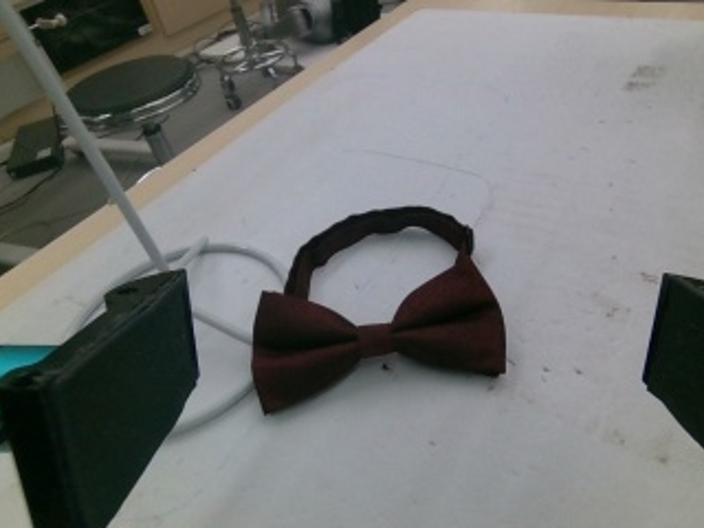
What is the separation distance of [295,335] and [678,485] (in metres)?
0.167

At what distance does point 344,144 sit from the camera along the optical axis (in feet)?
1.299

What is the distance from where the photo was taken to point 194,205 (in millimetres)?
369

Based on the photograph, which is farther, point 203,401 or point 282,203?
point 282,203

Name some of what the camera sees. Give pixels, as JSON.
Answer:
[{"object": "bow tie", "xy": [383, 331]}]

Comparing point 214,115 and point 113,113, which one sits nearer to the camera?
point 113,113

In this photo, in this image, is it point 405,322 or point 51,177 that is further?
point 51,177

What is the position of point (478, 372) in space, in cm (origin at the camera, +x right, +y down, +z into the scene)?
(5.9, 5.1, 22.0)

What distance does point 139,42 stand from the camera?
8.210 feet

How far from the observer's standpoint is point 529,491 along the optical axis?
0.598 feet

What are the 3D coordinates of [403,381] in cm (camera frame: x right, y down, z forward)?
(2.5, 5.6, 22.7)

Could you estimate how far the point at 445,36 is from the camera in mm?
531

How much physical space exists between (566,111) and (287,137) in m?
0.233

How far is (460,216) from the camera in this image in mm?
306

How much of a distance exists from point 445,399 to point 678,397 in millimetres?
141

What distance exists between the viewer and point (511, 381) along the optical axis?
217mm

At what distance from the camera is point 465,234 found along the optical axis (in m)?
0.273

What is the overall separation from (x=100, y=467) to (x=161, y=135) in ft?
4.501
